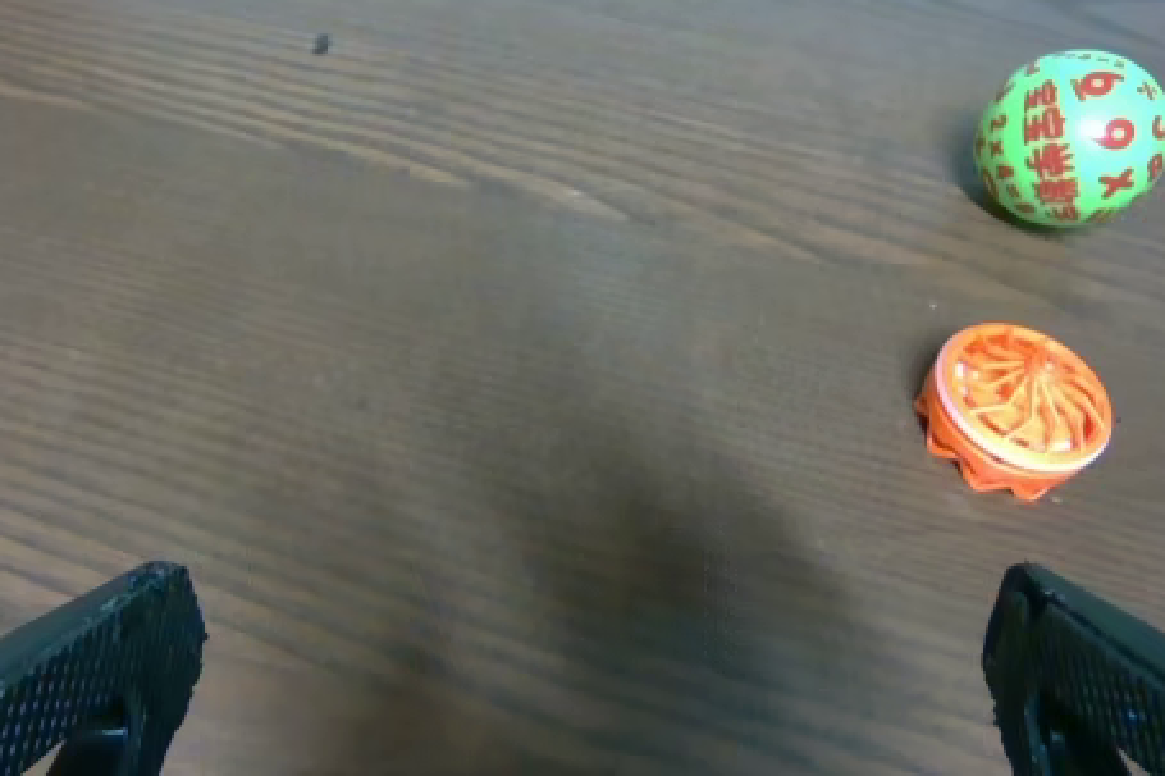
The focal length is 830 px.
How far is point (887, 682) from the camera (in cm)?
21.1
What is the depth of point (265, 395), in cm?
25.1
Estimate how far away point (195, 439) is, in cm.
23.9
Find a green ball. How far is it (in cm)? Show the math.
Pixel: (1076, 134)
Endpoints: (1022, 69), (1125, 206)
Apparent size = sqrt((1125 - 1022)^2 + (206 - 69)^2) = 171 px
Real size: about 6.2 cm
Distance = focal length * real size / apparent size = 830 * 6.2 / 171 = 30.1 cm
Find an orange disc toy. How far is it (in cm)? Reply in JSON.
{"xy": [1015, 408], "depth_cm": 24.2}
